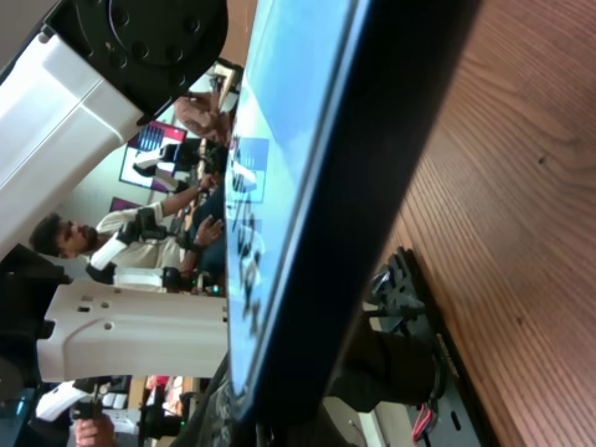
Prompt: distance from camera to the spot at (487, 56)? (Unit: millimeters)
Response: ~489 millimeters.

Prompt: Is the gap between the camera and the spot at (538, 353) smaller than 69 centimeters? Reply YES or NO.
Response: YES.

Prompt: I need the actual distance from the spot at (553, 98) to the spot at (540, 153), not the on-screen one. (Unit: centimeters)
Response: ~6 centimeters.

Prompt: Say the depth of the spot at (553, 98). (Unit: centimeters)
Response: ~39 centimeters.

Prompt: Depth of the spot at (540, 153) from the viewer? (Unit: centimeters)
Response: ~39 centimeters.

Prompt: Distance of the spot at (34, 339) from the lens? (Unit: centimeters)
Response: ~25 centimeters.

